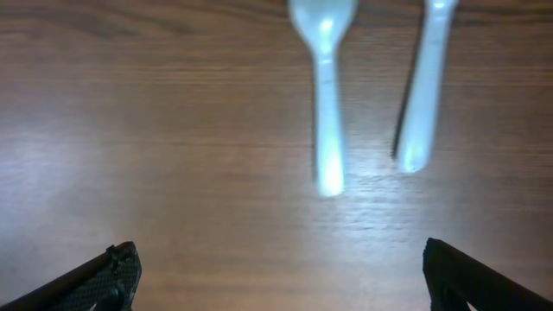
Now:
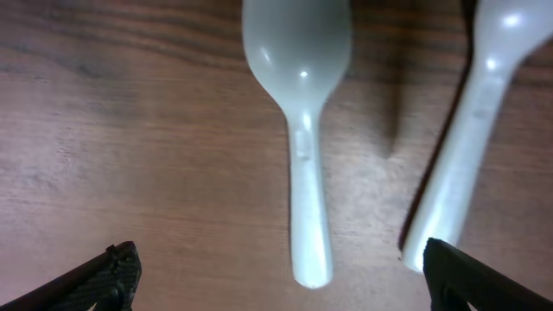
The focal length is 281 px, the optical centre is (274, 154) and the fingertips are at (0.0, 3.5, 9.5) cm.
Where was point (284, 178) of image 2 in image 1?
[309, 102]
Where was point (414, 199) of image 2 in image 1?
[400, 114]
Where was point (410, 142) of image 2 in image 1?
[393, 69]
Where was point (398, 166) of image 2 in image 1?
[387, 88]
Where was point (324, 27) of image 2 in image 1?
out of view
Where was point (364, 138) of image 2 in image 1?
[363, 69]
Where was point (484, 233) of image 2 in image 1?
[449, 138]
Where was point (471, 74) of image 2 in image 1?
[425, 16]
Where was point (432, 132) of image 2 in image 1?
[406, 61]
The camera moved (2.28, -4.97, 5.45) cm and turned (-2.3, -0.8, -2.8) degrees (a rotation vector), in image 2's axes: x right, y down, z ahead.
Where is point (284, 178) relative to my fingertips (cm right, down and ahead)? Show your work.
Same point in image 1: (309, 102)
Lens distortion: small
With the camera's turn undone = (309, 102) rotated by (2.3, 0.8, 2.8) degrees = (316, 92)
Parallax in y = 92 - 178 = -86 px
Pixels from centre = 92 - 154 = -62 px
Depth = (focal length × move down - pixels from centre × move ahead) / parallax = (281 × (-4.97) - (-62) × 5.45) / (-86) = (-1396.57 - (-337.9)) / (-86) = -1058.67 / (-86) = 12.3 cm
Right of the camera = (x - centre x) × depth / focal length = (284 - 274) × 12.3 / 281 = 0.4 cm
Down from the camera = (y - centre y) × depth / focal length = (178 - 154) × 12.3 / 281 = 1.1 cm
Offset = (right, down, depth) - fingertips = (0.4, 1.1, 12.3) - (0.0, 3.5, 9.5) = (0.4, -2.4, 2.8) cm
Would the fingertips close on that exact spot? no
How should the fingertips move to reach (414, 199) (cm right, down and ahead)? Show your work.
Same point in image 1: (400, 114)
Lens distortion: small
With the camera's turn undone = (400, 114) rotated by (2.3, 0.8, 2.8) degrees = (408, 109)
Parallax in y = 109 - 199 = -90 px
Pixels from centre = 109 - 154 = -45 px
Depth = (focal length × move down - pixels from centre × move ahead) / parallax = (281 × (-4.97) - (-45) × 5.45) / (-90) = (-1396.57 - (-245.25)) / (-90) = -1151.32 / (-90) = 12.8 cm
Right of the camera = (x - centre x) × depth / focal length = (414 - 274) × 12.8 / 281 = 6.4 cm
Down from the camera = (y - centre y) × depth / focal length = (199 - 154) × 12.8 / 281 = 2.0 cm
Offset = (right, down, depth) - fingertips = (6.4, 2.0, 12.8) - (0.0, 3.5, 9.5) = (6.4, -1.5, 3.3) cm
Would the fingertips close on that exact spot? no
